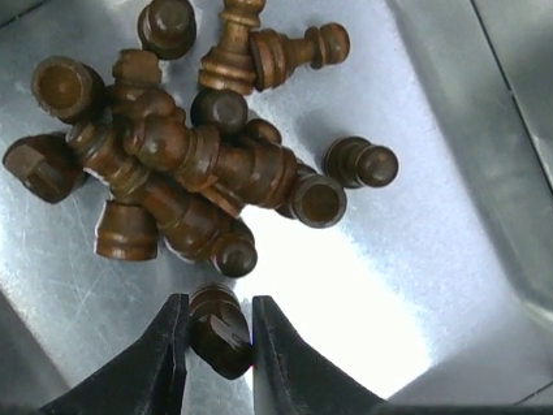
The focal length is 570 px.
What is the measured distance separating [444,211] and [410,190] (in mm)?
13

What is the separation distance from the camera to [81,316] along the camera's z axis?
161 millimetres

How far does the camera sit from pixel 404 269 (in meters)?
0.182

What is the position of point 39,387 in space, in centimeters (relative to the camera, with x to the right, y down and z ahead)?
(-7.1, 5.4, 16.1)

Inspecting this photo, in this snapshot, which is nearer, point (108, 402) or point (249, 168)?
point (108, 402)

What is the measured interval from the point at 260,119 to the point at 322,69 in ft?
0.098

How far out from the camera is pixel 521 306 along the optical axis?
7.56 inches

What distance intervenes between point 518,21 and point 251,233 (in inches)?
3.54

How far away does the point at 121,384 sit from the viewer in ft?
0.272

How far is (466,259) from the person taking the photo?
0.186 metres

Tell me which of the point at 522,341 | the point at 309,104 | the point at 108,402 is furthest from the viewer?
the point at 522,341

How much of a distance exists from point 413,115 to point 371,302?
5.9 cm

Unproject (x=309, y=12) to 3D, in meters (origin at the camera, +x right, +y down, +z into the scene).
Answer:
(0.009, -0.055, 0.166)

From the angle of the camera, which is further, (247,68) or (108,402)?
(247,68)

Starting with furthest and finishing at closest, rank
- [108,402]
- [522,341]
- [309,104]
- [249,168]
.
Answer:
[522,341] > [309,104] > [249,168] > [108,402]

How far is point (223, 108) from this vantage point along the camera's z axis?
0.135 meters

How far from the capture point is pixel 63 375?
0.532ft

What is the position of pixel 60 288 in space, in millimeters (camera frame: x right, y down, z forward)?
(-63, 23, 159)

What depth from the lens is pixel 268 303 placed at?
5.25 inches

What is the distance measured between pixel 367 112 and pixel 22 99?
99mm

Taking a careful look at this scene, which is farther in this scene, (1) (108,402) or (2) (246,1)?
(2) (246,1)

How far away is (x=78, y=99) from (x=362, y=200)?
3.54 inches

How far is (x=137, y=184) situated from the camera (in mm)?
134
